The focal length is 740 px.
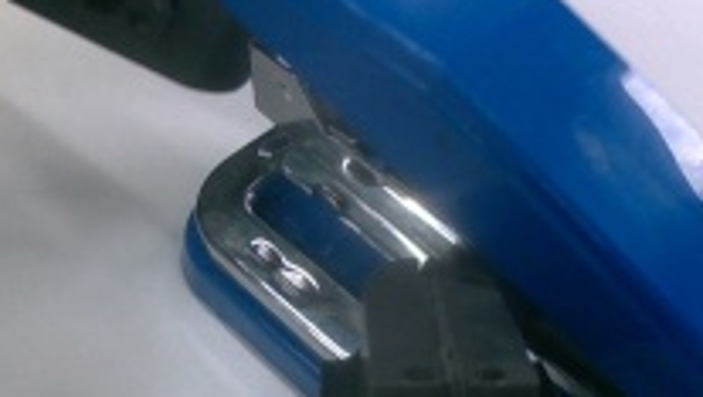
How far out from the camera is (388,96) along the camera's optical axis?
92mm

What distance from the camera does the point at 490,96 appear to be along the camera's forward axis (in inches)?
3.37

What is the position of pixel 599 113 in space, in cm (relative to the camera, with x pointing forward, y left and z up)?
(8.6, -2.9, 1.0)

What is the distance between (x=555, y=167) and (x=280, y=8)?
0.04 meters

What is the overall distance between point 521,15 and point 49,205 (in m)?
0.10

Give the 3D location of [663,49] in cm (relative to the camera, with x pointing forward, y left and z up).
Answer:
(18.0, -7.5, 3.5)

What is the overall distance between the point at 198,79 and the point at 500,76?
55 millimetres

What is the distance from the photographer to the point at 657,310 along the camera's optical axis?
78 mm

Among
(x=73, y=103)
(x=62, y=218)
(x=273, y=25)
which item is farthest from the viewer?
(x=73, y=103)

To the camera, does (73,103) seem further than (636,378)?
Yes

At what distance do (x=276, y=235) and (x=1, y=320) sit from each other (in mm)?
54

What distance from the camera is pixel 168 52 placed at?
11.9 cm

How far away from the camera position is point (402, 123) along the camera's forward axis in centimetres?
9.2

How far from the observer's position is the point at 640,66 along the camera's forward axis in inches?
6.93

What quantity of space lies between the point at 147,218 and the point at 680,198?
0.10 metres

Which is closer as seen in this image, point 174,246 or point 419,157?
point 419,157

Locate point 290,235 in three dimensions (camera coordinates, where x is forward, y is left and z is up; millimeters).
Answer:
(121, 10, -6)

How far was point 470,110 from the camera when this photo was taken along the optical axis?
85 mm

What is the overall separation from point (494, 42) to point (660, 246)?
0.100 feet

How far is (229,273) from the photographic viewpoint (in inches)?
4.78

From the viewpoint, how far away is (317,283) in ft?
0.38

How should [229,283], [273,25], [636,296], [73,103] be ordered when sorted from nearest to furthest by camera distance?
1. [636,296]
2. [273,25]
3. [229,283]
4. [73,103]

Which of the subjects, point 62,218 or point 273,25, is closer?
point 273,25
